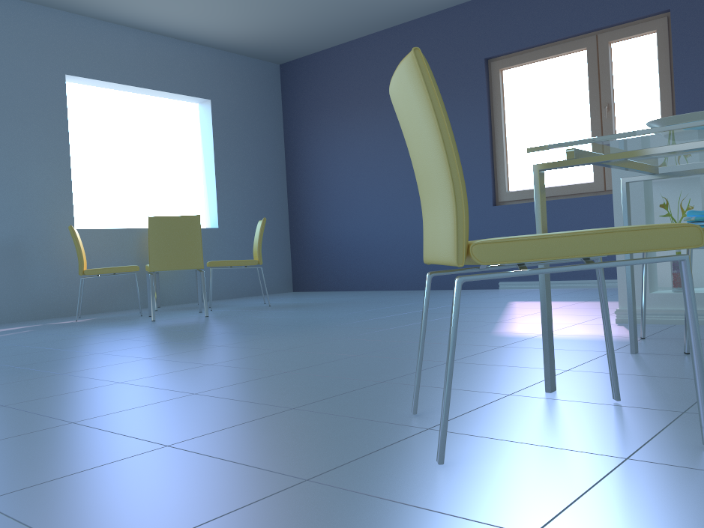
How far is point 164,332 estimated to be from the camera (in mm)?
3602

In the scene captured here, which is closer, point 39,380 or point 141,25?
point 39,380

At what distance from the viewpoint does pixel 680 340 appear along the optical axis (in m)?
2.32

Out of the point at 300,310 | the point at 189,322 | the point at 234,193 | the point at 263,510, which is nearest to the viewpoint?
the point at 263,510

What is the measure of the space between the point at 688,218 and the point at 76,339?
293cm

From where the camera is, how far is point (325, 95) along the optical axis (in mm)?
6866

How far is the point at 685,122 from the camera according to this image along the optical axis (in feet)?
4.60

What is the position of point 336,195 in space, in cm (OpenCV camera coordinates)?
(-16, -70, 683)

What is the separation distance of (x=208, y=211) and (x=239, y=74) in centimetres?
147

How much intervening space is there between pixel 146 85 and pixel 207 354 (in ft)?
13.4

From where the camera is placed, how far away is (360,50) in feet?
21.5

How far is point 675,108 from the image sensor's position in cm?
473

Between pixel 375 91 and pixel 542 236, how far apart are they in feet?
18.3

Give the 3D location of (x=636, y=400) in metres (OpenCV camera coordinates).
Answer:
(0.63, 0.30, 1.49)

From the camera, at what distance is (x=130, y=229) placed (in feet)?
19.1

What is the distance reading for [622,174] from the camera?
9.37 ft

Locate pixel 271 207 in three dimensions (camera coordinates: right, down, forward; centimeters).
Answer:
(-86, -60, 711)

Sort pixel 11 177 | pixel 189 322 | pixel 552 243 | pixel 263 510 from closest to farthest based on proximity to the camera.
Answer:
pixel 263 510
pixel 552 243
pixel 189 322
pixel 11 177

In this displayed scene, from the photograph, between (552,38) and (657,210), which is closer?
(657,210)

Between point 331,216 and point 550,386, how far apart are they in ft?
17.7

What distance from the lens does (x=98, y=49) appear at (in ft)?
18.5

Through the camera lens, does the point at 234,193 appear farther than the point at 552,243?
Yes

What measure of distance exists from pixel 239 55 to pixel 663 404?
20.4ft
